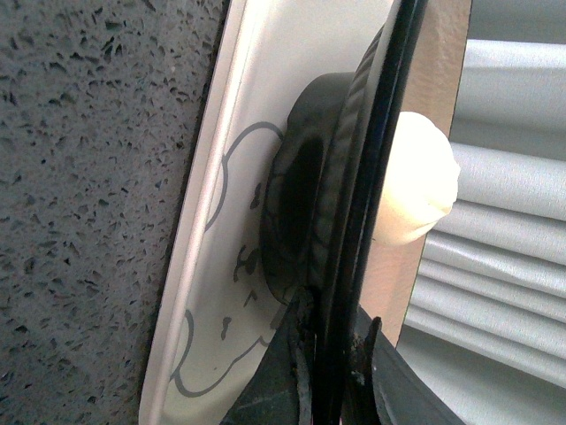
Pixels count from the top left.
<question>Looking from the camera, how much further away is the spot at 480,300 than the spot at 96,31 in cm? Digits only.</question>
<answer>28.8</answer>
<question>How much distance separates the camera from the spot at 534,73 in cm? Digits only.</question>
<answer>32.7</answer>
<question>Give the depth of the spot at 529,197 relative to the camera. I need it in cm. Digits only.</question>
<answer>33.3</answer>
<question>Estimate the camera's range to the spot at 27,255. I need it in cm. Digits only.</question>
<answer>7.5</answer>
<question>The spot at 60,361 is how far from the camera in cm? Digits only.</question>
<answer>8.8</answer>
